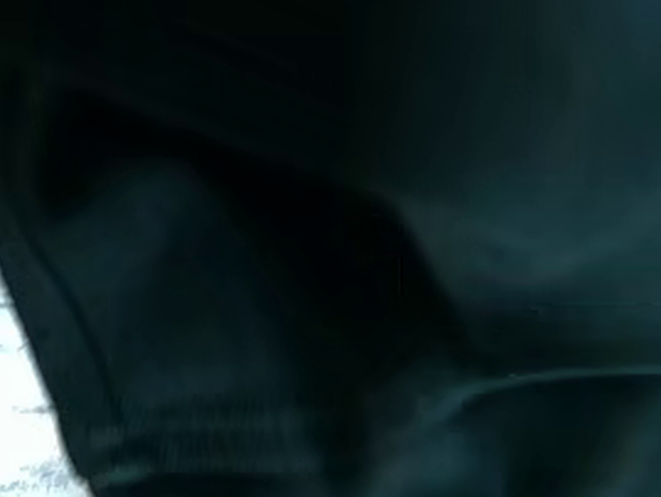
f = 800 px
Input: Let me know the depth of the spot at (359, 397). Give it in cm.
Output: Somewhere near 12 centimetres.
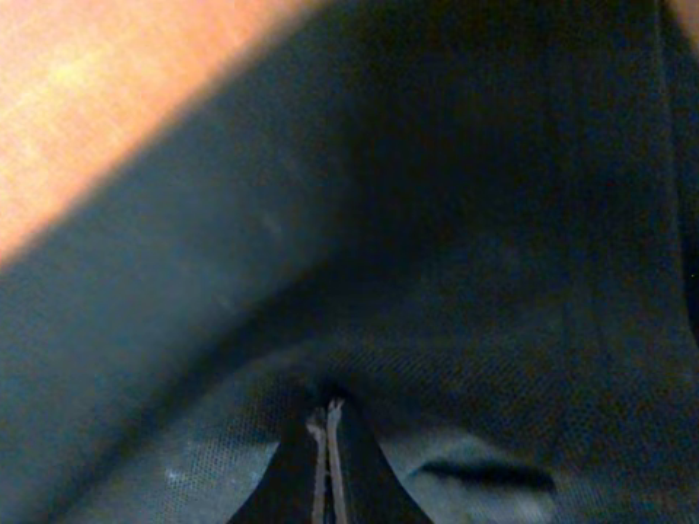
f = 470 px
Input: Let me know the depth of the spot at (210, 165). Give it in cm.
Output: Somewhere near 13 centimetres.
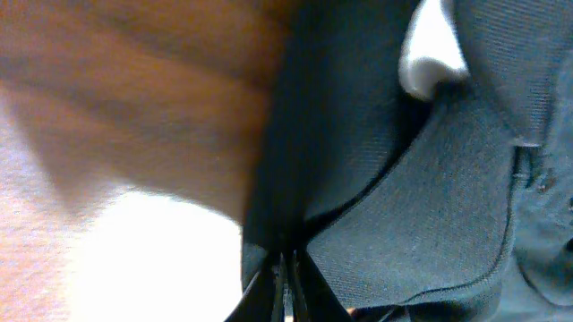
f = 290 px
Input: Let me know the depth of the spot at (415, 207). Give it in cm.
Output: Somewhere near 10 centimetres.
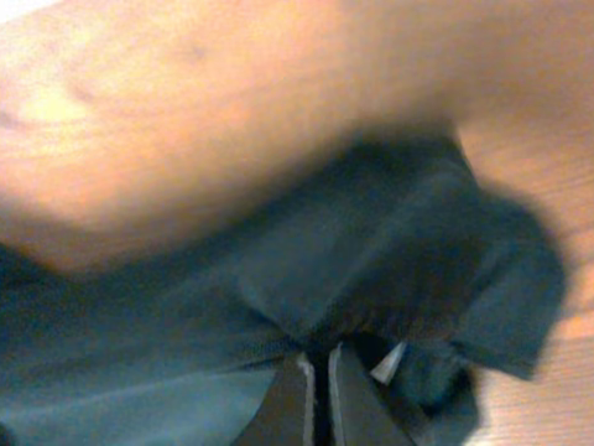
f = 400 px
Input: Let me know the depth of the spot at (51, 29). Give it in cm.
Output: Somewhere near 35 centimetres.
